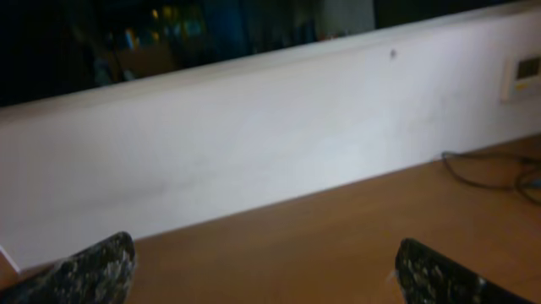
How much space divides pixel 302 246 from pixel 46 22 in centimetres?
90.0

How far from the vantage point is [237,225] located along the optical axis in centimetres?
69.2

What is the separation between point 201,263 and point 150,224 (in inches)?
8.58

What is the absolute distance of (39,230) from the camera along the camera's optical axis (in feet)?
2.193

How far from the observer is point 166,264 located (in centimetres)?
60.7

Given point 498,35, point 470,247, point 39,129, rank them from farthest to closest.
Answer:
1. point 498,35
2. point 39,129
3. point 470,247

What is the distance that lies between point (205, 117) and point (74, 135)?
29.0 cm

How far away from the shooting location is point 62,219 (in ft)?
2.197

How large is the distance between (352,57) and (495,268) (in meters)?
0.506

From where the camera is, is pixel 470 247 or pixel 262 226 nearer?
pixel 470 247

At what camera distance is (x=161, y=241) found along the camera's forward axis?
2.263 ft

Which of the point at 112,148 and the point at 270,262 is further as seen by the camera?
the point at 112,148

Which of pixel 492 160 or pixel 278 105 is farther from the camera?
pixel 492 160

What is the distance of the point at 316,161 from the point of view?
0.746 m

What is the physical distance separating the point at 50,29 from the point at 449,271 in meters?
1.022

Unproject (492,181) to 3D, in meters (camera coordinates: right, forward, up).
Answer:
(0.545, 0.668, -0.071)

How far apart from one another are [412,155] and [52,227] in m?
0.980

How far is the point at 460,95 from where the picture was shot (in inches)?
29.80

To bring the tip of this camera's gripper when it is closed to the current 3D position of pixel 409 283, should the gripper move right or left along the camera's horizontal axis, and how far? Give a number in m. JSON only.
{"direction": "right", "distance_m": 0.046}

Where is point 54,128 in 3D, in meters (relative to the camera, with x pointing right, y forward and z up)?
(-0.474, 0.594, 0.052)

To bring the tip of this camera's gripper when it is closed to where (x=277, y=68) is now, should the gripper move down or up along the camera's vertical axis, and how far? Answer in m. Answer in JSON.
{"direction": "up", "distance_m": 0.228}

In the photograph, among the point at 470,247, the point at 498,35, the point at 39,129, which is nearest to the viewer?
the point at 470,247

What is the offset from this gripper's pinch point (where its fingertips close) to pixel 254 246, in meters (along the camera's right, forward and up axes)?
(-0.037, 0.518, -0.176)

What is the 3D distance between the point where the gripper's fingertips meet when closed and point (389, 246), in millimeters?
527

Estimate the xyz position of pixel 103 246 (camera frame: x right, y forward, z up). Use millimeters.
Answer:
(-48, 78, -27)

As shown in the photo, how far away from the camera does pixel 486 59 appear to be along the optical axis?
2.398 ft

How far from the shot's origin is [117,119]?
2.007ft
